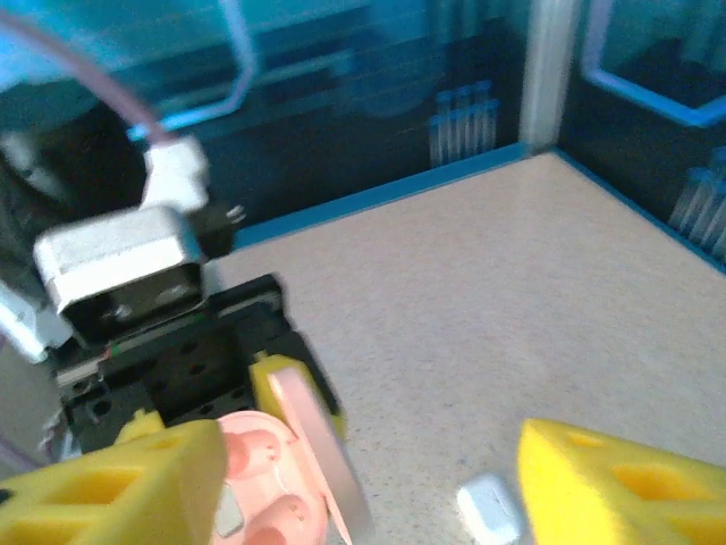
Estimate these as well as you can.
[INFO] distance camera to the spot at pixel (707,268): 582 mm
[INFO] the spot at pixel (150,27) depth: 583 mm
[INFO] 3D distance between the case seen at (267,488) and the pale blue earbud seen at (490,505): 316 mm
